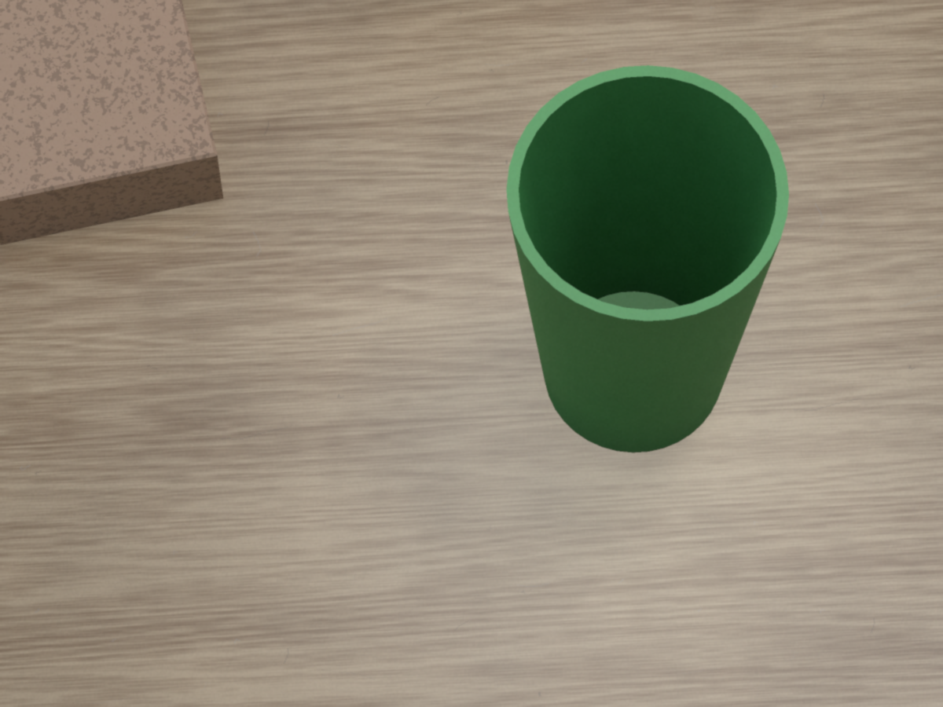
Say the depth of point 929,587. (in inches) Roughly is fine. Return JSON. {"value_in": 43}
I'd like the distance from the camera to the cup at pixel 643,235. (in inches) Roughly is fine. Return JSON. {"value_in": 43}
How far is point 917,583 from me, looking through this camera? (in inches) Roughly is fine. Return JSON. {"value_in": 43}
How far off is point 719,321 from whoever took this picture? (in inches) Roughly is fine. Return JSON. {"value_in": 40}
how far is it the cup at pixel 643,235 to point 917,583
(in inches) Roughly is fine. Return JSON. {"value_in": 5}
